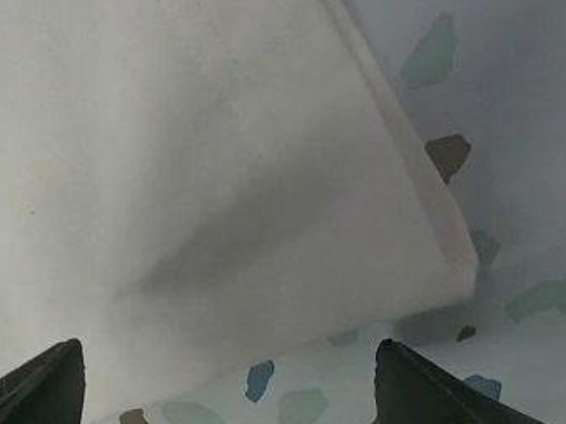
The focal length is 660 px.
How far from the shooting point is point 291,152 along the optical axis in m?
0.135

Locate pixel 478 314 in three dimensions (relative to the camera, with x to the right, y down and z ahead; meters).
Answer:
(0.043, 0.023, 0.147)

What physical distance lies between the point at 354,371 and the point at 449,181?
55mm

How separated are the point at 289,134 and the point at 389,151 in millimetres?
20

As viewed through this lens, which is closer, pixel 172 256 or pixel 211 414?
pixel 172 256

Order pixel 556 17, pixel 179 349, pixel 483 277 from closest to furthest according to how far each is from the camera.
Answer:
pixel 556 17 → pixel 483 277 → pixel 179 349

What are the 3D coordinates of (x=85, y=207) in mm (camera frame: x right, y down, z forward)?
(-45, -1, 149)

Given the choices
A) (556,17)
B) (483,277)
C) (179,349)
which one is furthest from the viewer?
(179,349)

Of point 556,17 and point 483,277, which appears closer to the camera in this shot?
point 556,17

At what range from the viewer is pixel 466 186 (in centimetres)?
13.3

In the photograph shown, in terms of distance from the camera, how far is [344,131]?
0.430 ft

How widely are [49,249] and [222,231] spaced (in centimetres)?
4.6

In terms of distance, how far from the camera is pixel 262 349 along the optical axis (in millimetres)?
162

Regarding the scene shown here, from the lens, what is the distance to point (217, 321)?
160 millimetres

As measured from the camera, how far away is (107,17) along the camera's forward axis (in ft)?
0.418

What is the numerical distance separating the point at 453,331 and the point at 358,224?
0.114 feet

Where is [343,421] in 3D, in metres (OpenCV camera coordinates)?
(0.016, 0.055, 0.170)

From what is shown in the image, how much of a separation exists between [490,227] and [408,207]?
0.017 m

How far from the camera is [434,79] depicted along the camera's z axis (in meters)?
0.124

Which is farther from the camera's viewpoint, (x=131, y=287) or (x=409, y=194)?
(x=131, y=287)

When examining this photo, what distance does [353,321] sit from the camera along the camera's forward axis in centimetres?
15.3

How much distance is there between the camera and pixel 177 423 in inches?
7.12

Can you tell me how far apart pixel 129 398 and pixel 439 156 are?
10.8 centimetres
